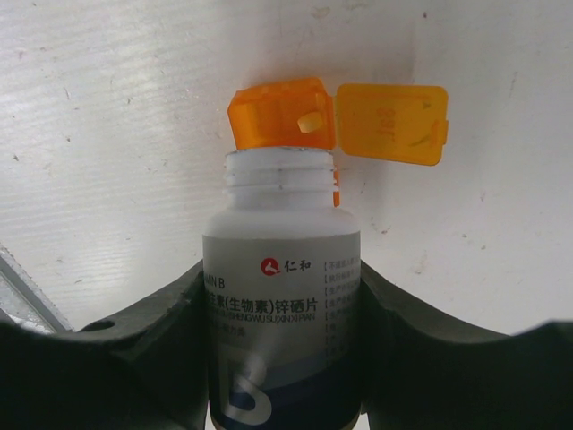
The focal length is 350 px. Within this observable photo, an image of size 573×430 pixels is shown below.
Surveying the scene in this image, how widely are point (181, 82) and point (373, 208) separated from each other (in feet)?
0.366

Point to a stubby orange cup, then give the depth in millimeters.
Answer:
(280, 112), 127 millimeters

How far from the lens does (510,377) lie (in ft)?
0.139

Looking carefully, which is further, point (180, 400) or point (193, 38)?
point (193, 38)

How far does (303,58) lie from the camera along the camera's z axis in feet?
0.460

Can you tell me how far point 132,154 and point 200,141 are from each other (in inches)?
1.29

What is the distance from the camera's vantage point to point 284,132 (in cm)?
12.8

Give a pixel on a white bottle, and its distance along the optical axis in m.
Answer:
[283,269], 0.090 m

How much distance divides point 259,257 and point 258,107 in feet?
0.206

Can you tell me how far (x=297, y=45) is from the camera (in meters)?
0.137

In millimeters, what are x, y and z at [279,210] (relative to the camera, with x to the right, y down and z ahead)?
(-2, -2, 95)

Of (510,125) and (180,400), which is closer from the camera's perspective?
(180,400)

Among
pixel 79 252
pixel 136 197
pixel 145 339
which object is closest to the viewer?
pixel 145 339

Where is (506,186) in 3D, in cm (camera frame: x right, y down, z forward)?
(11.3, -1.6, 17.9)

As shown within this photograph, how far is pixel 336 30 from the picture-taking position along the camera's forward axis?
0.135 metres

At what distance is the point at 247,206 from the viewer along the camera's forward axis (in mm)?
98

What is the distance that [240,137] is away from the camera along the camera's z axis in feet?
0.439

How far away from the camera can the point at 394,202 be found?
183mm

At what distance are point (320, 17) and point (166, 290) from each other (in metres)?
0.113
